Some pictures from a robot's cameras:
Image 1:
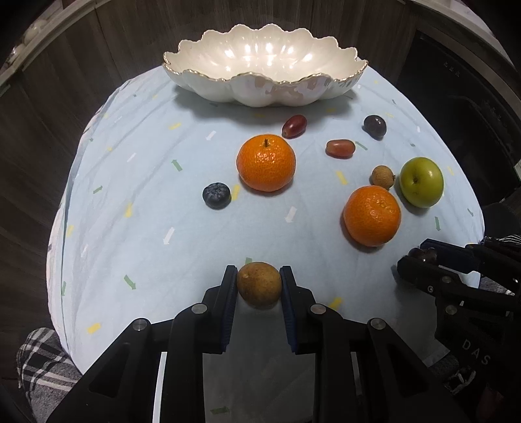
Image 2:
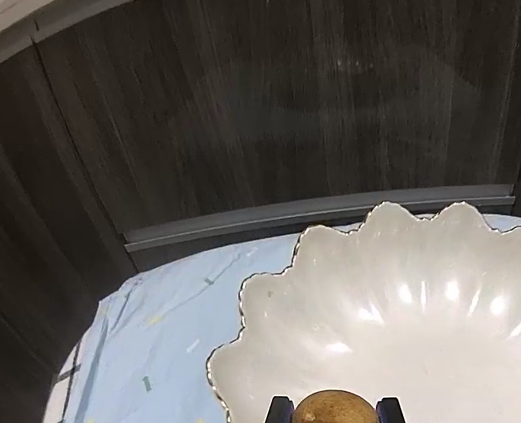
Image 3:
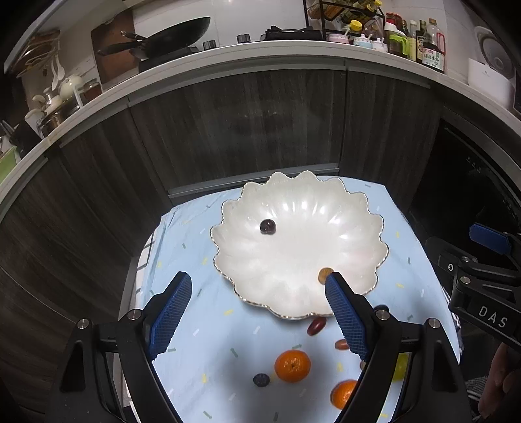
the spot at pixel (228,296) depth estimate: 31.1 cm
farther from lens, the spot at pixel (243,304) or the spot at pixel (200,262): The spot at pixel (200,262)
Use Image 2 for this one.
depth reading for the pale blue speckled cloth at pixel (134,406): 27.7 cm
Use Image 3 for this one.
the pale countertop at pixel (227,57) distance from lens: 33.6 cm
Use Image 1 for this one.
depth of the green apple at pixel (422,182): 12.8 cm
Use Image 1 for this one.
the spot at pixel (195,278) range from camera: 13.3 cm
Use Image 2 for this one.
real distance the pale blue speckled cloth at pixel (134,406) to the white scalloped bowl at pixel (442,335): 25.2 cm
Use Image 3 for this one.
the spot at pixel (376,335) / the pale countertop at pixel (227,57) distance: 51.3 cm
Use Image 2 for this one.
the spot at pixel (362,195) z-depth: 52.3 cm
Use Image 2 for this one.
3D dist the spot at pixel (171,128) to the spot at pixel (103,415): 33.1 cm
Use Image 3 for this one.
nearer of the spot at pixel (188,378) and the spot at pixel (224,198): The spot at pixel (188,378)
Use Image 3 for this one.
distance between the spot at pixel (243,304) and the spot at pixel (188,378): 15.5 cm
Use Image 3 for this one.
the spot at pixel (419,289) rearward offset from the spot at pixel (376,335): 19.1 cm
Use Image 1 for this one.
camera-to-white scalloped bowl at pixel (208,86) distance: 16.2 cm
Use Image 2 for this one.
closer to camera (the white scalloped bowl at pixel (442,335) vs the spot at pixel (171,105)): The white scalloped bowl at pixel (442,335)
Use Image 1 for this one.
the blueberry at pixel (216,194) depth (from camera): 15.1 cm
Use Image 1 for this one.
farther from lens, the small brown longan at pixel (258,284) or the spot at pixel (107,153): The spot at pixel (107,153)
